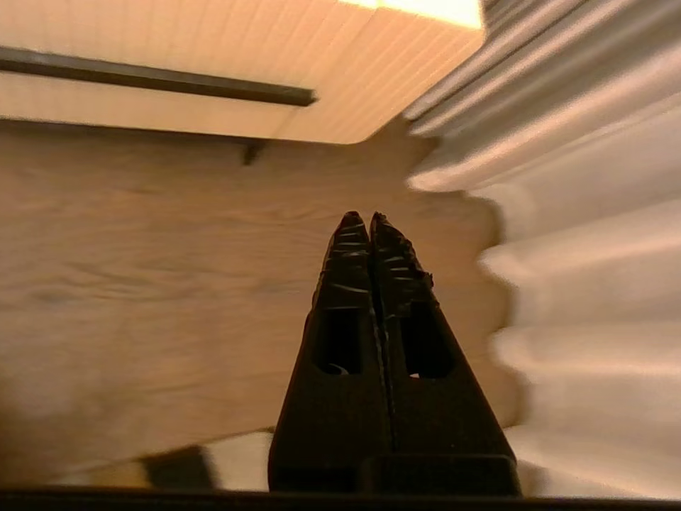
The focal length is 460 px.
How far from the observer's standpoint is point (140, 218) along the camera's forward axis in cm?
68.6

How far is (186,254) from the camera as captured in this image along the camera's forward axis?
2.323 ft

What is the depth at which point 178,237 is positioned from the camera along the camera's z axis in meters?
0.707

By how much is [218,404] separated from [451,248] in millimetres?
547

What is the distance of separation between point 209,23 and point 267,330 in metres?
0.469

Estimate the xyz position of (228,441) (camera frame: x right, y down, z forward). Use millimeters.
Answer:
(-169, 278, 679)

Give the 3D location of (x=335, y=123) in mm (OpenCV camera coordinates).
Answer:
(-8, -190, 661)

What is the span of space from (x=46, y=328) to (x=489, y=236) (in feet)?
2.755

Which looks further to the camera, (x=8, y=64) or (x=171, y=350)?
(x=171, y=350)

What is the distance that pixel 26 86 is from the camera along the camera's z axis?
467mm

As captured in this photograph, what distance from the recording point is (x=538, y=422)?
905 mm

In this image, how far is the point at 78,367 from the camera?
2.011 feet

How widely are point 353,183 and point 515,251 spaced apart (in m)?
0.377

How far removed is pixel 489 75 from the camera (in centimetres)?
82.7

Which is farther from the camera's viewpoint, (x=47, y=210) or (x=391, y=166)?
(x=391, y=166)

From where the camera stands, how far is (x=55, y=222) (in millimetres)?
629

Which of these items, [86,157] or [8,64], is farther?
[86,157]
